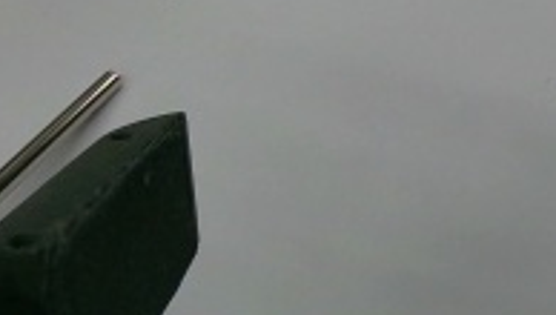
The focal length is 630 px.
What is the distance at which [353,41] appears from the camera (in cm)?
20.0

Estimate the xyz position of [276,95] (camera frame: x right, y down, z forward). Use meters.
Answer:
(0.000, -0.018, 0.188)

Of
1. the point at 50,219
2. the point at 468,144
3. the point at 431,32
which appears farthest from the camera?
the point at 431,32

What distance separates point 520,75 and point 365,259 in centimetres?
8.2

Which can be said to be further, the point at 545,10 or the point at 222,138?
the point at 545,10

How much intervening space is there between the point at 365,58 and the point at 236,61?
4.0cm

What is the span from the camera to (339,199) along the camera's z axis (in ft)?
0.549

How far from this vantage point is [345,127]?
0.181 m

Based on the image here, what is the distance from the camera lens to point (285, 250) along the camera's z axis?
160 mm

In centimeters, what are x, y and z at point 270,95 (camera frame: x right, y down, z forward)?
(-0.1, -1.8, 18.8)

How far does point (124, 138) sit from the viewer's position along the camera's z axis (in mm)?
90

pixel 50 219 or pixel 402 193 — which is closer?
pixel 50 219

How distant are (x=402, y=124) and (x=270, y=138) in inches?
1.51

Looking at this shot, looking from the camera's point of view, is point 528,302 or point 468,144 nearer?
point 528,302

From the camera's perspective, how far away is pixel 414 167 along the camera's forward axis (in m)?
0.172

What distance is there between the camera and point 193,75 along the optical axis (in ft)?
0.637

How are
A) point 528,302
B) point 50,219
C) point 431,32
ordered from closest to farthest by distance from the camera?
point 50,219 → point 528,302 → point 431,32

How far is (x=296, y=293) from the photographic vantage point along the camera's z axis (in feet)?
0.504

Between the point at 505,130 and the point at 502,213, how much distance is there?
0.094 feet

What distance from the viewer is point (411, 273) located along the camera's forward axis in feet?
0.506

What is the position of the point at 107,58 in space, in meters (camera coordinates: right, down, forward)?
(-0.050, -0.030, 0.200)

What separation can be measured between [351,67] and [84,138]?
7.9 centimetres

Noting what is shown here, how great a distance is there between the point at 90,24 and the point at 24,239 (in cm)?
15.2
